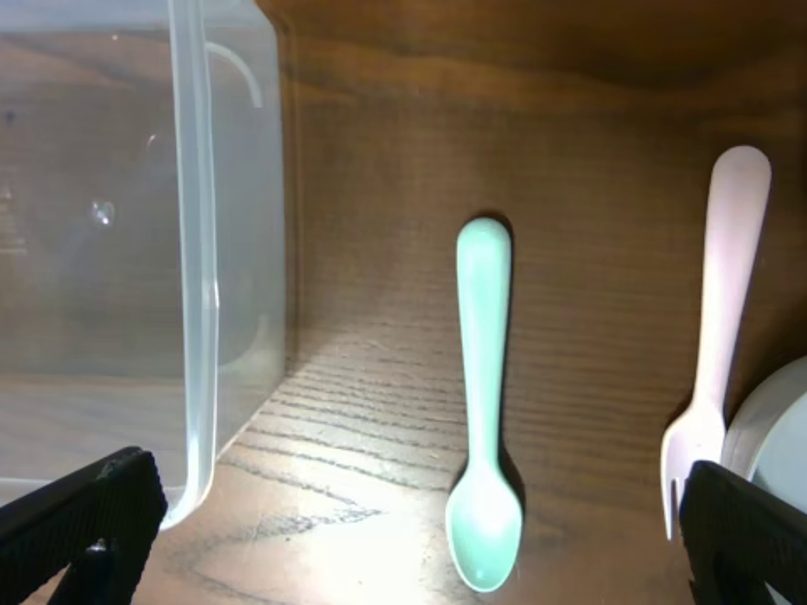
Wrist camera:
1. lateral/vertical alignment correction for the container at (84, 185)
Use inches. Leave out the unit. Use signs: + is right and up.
(-6.0, 0.6)
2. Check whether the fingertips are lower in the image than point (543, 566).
no
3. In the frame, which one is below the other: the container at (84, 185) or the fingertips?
the fingertips
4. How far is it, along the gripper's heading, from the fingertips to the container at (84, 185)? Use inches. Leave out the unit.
6.8
